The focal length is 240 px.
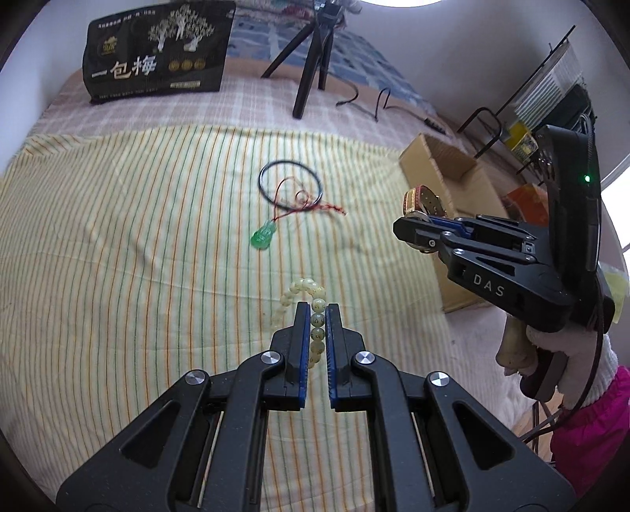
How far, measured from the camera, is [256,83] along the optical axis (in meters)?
0.334

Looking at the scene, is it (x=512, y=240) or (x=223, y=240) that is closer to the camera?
(x=512, y=240)

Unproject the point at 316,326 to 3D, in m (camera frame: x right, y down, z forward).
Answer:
(0.000, 0.038, 0.115)

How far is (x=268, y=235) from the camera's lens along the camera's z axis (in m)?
0.217

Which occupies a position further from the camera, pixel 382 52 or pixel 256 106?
pixel 382 52

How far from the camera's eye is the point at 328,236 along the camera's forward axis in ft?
0.784

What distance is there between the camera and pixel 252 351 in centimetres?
16.9

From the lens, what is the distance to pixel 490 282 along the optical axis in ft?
0.337

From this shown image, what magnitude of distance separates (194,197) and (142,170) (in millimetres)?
72

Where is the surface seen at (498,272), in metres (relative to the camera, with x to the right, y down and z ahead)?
(0.095, 0.012, 0.100)

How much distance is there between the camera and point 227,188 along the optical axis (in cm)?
22.3

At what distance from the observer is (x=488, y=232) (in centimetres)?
15.5

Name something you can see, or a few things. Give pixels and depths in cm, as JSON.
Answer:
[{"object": "striped cloth", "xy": [118, 255], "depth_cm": 15.5}]

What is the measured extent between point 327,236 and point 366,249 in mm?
45

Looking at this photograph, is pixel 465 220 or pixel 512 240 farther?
pixel 465 220

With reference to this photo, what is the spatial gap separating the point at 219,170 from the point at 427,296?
263 millimetres

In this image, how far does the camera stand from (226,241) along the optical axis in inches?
7.89

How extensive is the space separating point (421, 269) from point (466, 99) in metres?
2.162
